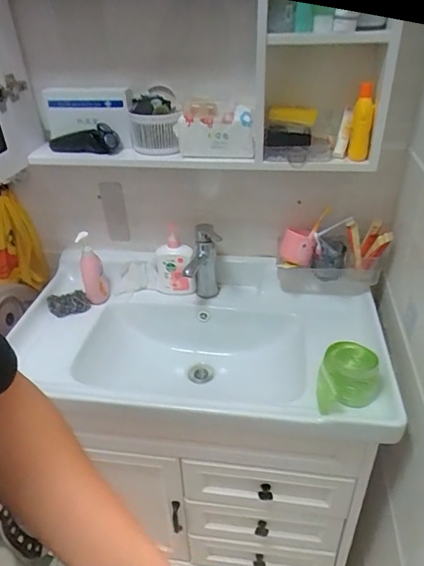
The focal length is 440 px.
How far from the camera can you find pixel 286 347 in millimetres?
1053

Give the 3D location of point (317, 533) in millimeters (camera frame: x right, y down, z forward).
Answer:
(233, 553, 963)

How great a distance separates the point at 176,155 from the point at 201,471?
0.65 metres

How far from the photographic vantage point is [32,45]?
927 millimetres

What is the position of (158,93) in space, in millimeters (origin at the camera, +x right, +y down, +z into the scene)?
(-113, -399, 918)

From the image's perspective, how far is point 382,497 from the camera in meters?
0.88

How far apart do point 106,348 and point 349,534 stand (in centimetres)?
67.6

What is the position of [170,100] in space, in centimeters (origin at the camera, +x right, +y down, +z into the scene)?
(-8.5, -37.3, 89.2)

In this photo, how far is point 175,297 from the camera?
43.01 inches

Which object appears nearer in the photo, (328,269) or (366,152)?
(366,152)

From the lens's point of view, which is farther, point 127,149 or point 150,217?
point 150,217

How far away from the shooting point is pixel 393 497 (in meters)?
0.86

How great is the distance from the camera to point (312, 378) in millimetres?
1037

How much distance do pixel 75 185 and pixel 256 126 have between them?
48.4cm

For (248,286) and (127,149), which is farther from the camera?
(248,286)

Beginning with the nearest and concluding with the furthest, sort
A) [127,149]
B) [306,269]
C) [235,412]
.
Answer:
[235,412] → [127,149] → [306,269]

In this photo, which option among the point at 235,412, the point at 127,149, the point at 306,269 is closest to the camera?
the point at 235,412

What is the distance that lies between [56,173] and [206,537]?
36.51 inches

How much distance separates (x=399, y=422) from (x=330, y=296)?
380 mm

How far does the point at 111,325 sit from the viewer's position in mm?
1063

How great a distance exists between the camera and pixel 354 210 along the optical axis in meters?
1.02

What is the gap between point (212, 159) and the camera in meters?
0.86

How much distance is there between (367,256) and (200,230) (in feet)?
1.24
